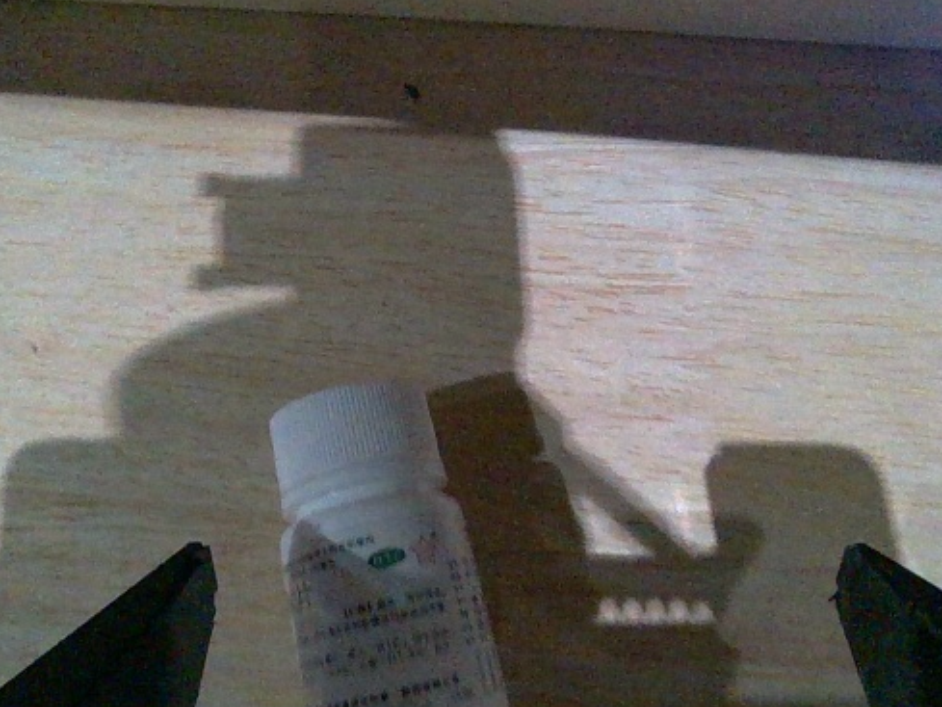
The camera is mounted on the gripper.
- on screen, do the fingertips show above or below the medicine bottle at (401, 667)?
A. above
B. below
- A
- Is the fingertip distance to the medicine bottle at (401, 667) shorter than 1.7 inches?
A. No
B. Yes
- B
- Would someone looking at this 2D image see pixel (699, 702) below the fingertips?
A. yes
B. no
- A
